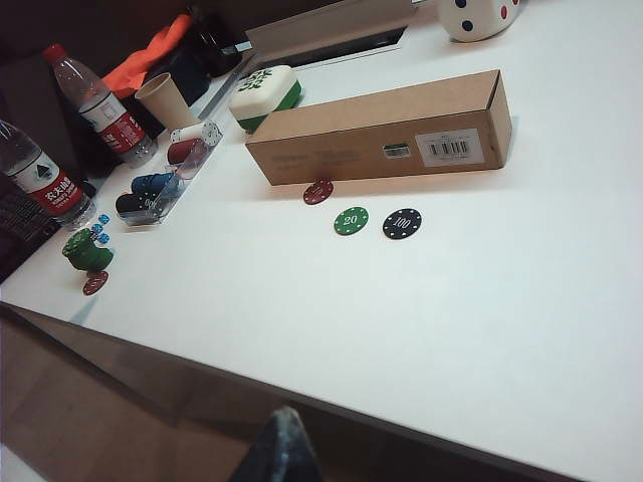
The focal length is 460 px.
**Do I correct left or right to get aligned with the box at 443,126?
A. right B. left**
A. right

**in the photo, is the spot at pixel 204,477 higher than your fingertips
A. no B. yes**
A. no

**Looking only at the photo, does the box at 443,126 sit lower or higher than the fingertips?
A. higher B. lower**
A. higher

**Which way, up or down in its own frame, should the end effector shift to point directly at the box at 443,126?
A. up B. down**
B. down

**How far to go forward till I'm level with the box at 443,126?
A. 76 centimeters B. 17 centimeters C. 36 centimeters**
C. 36 centimeters

